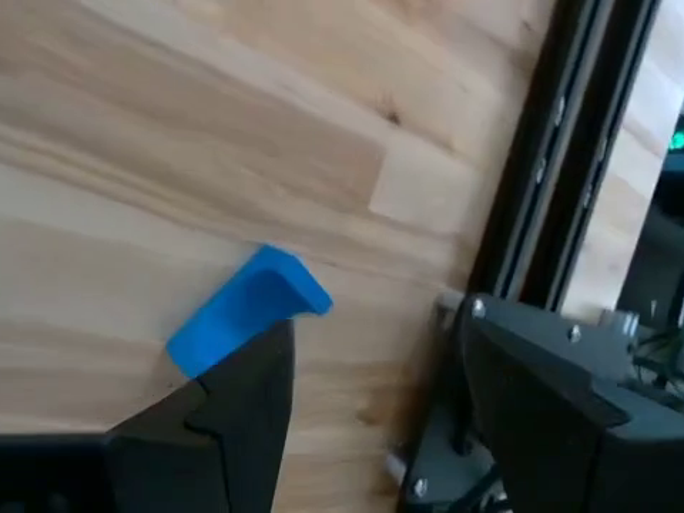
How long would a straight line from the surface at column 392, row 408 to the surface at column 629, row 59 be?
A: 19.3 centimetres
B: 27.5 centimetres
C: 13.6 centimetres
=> B
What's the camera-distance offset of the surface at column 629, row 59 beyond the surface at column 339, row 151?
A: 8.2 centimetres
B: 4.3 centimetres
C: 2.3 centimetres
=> A
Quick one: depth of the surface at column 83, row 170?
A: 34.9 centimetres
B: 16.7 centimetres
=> B
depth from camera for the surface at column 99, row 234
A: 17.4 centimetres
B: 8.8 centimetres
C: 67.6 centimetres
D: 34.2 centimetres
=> A
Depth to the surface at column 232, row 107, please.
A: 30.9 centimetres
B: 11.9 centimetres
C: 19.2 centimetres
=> C
